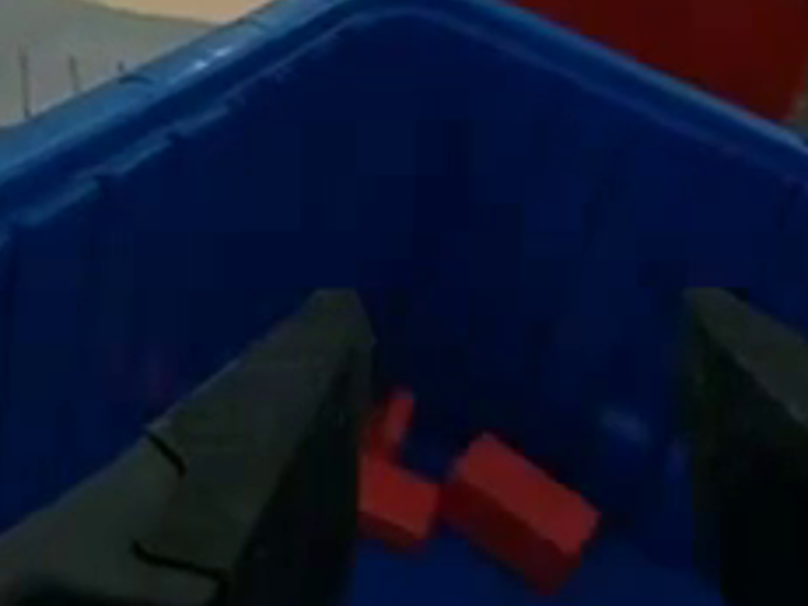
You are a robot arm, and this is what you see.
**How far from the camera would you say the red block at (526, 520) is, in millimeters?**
It's about 453 mm away.

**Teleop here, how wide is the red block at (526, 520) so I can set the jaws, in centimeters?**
My estimate is 3.9 cm.

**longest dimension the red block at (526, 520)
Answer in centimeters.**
Estimated 5.9 cm.

